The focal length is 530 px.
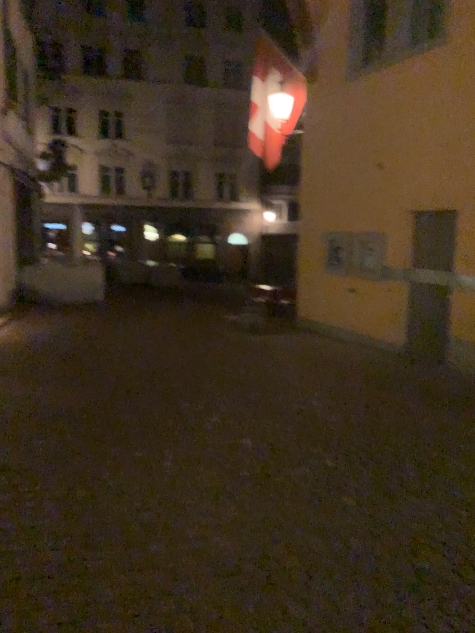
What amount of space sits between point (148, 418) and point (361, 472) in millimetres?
1942

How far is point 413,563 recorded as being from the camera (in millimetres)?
2672

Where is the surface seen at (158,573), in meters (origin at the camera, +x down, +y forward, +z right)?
(1.26, 2.55, -0.37)

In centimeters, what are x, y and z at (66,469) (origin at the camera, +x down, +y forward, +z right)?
(109, 363, -116)

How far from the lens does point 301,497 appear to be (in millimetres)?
3348

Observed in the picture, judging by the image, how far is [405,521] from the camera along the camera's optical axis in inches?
122

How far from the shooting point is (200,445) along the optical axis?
13.6 feet

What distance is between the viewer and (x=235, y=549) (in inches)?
109

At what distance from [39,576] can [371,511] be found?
186 centimetres

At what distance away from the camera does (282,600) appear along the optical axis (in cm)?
238

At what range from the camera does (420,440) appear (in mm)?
4441

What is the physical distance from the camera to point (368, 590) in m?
2.45

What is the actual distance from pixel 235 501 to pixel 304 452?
967mm

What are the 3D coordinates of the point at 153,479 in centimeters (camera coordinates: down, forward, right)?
(113, 352, -55)

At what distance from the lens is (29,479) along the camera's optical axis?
11.4 feet
